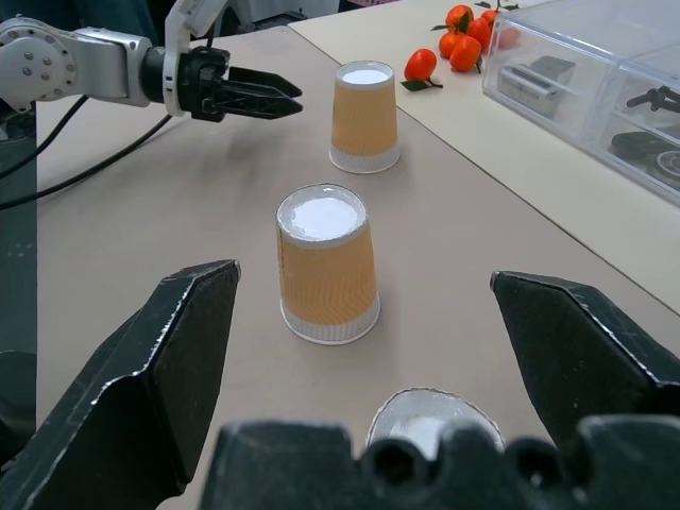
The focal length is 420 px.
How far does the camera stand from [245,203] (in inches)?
15.18

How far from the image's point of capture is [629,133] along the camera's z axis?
38.9cm

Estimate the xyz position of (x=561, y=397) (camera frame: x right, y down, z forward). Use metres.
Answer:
(0.042, 0.026, 0.076)

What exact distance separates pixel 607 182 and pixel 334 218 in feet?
1.01

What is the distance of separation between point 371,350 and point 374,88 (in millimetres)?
225

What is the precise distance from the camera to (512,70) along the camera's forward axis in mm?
478

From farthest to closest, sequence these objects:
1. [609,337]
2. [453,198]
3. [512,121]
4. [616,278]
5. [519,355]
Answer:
[512,121], [453,198], [616,278], [519,355], [609,337]

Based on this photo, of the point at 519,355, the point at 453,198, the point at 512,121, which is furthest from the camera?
the point at 512,121

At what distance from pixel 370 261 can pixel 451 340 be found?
0.253 feet

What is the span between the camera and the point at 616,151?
40.4cm

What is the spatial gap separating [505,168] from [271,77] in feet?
0.84

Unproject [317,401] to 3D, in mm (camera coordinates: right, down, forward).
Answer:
(-10, 88, 250)

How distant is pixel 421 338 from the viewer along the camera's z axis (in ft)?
0.91

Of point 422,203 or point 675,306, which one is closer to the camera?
point 675,306

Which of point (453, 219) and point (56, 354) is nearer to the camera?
point (56, 354)

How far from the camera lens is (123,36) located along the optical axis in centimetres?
37.5

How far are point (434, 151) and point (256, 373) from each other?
0.998 ft

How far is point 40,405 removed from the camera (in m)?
0.25

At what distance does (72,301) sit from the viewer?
12.11 inches

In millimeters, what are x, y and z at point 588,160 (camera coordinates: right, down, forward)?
(260, -96, 425)

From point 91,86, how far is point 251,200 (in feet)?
0.57

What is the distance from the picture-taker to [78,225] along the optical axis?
14.49 inches

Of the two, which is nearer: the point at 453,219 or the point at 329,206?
the point at 329,206
